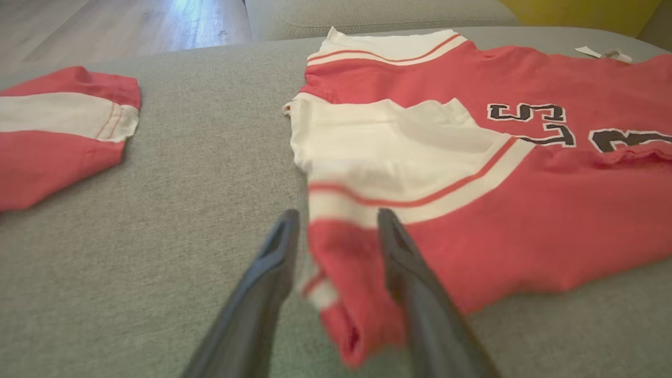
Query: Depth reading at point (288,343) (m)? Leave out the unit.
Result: 0.112
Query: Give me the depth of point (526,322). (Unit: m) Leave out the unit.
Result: 0.123
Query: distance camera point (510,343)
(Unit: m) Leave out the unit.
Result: 0.117
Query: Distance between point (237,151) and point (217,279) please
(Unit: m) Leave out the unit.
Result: 0.085
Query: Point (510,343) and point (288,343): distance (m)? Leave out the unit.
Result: 0.095
